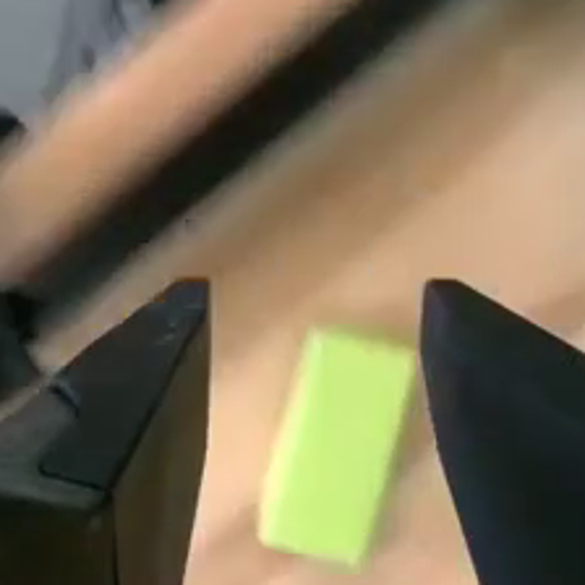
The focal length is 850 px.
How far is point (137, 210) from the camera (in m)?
0.220
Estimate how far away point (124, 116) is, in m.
0.228
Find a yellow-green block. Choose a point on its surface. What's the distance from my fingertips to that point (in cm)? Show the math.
Where the fingertips would meet: at (332, 323), depth ≈ 11.0 cm
Yellow-green block: at (338, 445), depth ≈ 22.4 cm
Forward = object depth - fingertip depth = 22.4 - 11.0 = 11.4 cm
Right of the fingertips ≈ 1.2 cm
Down from the fingertips ≈ 5.2 cm
Straight-line distance = √(forward² + right² + down²) = √(11.4² + 1.2² + 5.2²) = 12.6 cm
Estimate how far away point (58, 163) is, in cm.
23.2
